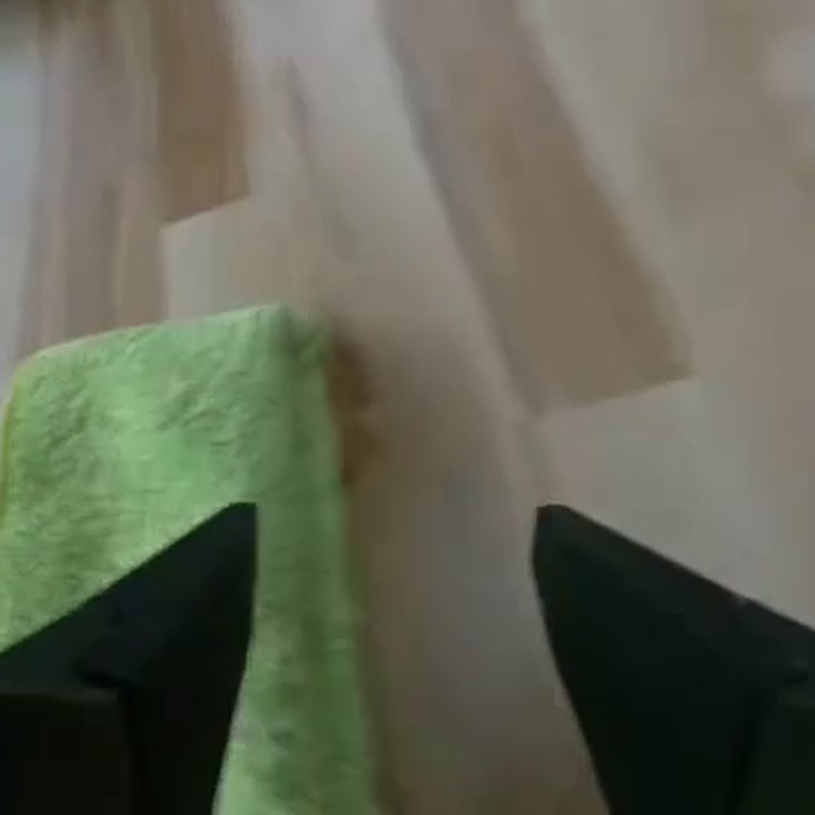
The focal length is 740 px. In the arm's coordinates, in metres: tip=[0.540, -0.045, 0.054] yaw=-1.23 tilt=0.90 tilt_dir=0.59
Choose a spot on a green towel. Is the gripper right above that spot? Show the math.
Green towel: pixel (168, 422)
Going straight down, the gripper lands at: (473, 634)
Offset right in the picture ≈ -0.068 m
Offset up in the picture ≈ 0.053 m
Picture right, in the arm's axes = (cos(yaw), sin(yaw)) = (cos(-1.23), sin(-1.23)) = (0.334, -0.942)
Picture up, in the arm's axes = (-sin(yaw), cos(yaw)) = (0.942, 0.334)
Move = offset right × picture right + offset up × picture up = -0.068 × (0.334, -0.942) + 0.053 × (0.942, 0.334) = (0.027, 0.082) m
Target = tip + move = (0.540, -0.045) + (0.027, 0.082) = (0.567, 0.037) m
Distance to move = √(0.027² + 0.082²) = 0.086 m
Lined up (within 0.02 m)? 0.086 ≥ 0.02, so no
